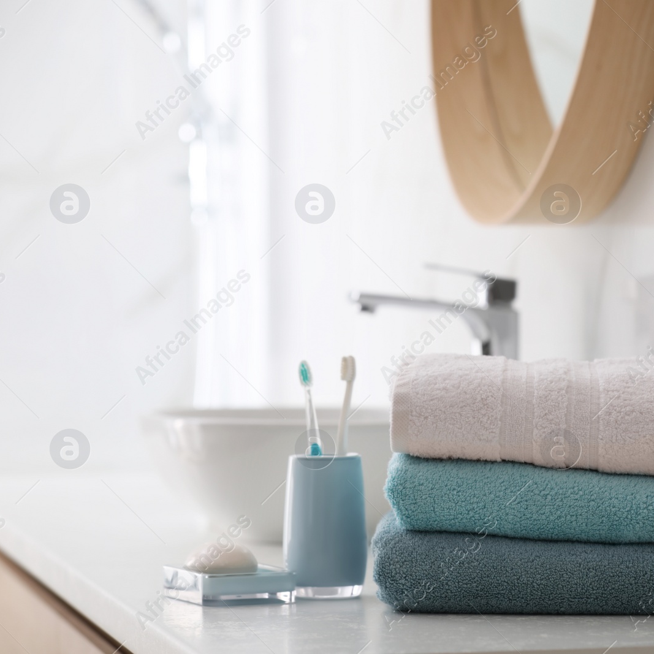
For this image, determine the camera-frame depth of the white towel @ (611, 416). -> 96.8 cm
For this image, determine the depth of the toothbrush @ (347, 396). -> 111.4 cm
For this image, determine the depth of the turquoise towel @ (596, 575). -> 96.0 cm
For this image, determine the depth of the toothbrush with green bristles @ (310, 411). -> 112.8 cm
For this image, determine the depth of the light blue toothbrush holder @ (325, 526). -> 105.3 cm
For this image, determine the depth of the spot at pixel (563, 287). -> 147.2 cm
